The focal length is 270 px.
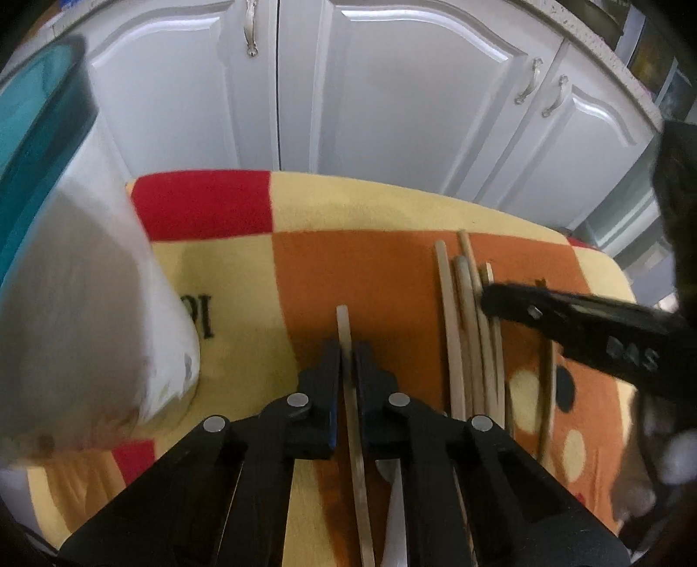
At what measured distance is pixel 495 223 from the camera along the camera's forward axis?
18.8cm

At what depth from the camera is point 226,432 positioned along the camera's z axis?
6.4cm

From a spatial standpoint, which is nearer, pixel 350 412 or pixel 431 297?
pixel 350 412

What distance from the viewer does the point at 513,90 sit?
0.302m

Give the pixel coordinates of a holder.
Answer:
[82,279]

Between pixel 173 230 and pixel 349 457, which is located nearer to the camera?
pixel 349 457

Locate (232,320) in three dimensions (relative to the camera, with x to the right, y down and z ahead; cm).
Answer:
(-5.8, 1.9, 12.9)

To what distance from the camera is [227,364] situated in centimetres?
11.9

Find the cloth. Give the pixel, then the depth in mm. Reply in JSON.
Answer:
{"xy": [370, 209], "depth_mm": 174}

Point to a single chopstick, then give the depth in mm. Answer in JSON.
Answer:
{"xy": [348, 384], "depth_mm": 115}

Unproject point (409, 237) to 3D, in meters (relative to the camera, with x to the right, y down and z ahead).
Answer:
(0.041, -0.029, 0.167)

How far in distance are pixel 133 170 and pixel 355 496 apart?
688mm

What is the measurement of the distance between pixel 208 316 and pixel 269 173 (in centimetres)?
11.4

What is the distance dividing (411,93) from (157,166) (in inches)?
20.70

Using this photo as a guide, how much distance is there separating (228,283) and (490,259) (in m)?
0.170

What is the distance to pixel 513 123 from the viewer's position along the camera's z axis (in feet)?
1.191

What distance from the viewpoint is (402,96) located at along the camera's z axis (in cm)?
35.2

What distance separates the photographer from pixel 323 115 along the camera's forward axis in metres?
0.390

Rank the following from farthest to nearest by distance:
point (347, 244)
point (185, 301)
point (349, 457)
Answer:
point (347, 244) → point (185, 301) → point (349, 457)

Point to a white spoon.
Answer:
(394, 519)

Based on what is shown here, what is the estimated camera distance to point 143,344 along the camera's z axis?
0.060m
